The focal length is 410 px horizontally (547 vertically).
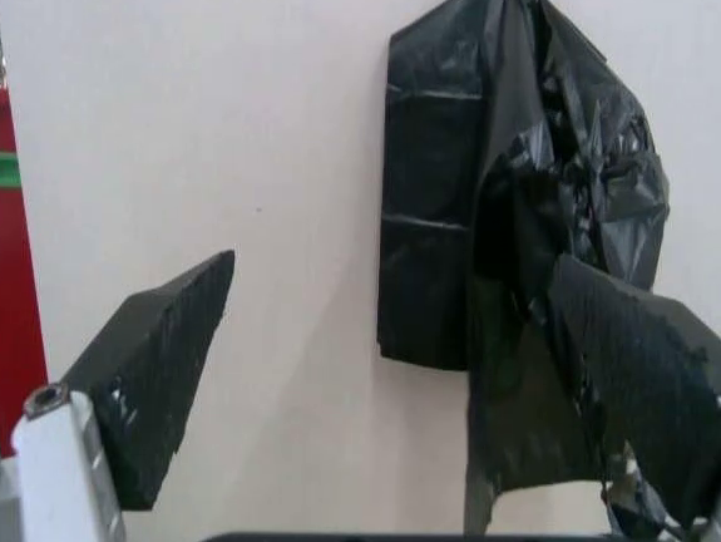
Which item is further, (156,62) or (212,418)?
(212,418)

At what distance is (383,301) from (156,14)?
1.209 feet

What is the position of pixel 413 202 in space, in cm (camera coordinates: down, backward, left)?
(-6.3, -50.1, -6.5)

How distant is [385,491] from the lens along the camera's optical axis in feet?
2.127

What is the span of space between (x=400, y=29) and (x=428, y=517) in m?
0.563

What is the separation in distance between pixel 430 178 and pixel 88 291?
17.35 inches

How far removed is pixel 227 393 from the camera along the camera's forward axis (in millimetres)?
565

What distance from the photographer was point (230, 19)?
46.6cm

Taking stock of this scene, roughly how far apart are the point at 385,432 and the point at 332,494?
11.2 cm

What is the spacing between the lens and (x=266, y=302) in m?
0.547

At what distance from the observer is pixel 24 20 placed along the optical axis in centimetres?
43.3

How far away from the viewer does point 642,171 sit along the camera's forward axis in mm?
387

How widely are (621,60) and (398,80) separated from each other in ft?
1.056

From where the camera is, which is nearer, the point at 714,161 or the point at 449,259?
the point at 449,259

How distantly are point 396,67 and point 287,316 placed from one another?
282 mm

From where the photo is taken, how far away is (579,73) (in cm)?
43.6

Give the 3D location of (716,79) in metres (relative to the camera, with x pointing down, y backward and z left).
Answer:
(-0.207, -0.580, -0.515)

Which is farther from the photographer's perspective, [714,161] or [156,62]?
[714,161]

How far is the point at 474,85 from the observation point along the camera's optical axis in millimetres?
475

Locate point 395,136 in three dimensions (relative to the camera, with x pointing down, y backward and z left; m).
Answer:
(-0.124, -0.496, -0.043)

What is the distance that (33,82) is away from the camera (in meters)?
0.447
